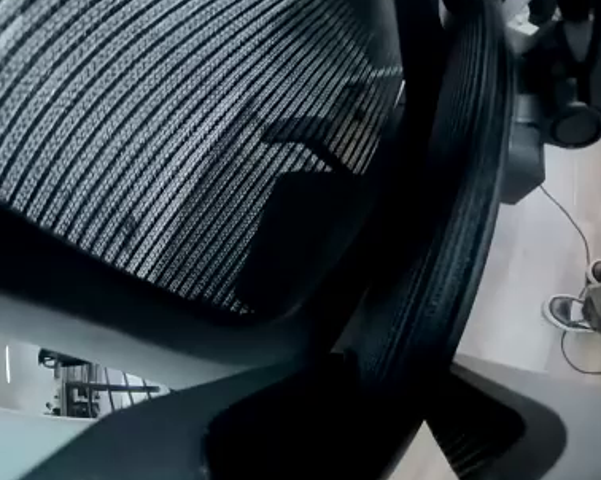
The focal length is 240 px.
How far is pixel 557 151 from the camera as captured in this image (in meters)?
0.58

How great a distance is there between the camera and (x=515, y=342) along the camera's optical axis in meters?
0.54

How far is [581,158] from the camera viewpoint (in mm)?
502

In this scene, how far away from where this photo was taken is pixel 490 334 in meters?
0.61

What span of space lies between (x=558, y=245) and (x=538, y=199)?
8.06 inches

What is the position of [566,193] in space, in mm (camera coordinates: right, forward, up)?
(973, 529, 192)

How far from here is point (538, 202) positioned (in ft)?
1.99

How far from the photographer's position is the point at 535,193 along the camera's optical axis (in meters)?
0.62

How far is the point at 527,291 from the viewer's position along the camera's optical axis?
1.856 feet

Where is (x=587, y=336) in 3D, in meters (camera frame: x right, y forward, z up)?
(0.880, 0.375, -0.330)

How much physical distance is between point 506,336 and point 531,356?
11.5 cm

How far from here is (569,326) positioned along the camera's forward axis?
42.7 centimetres

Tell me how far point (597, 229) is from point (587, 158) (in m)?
0.33

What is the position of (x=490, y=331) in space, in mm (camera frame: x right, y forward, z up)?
(630, 618, -329)

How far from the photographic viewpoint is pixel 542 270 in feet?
1.78
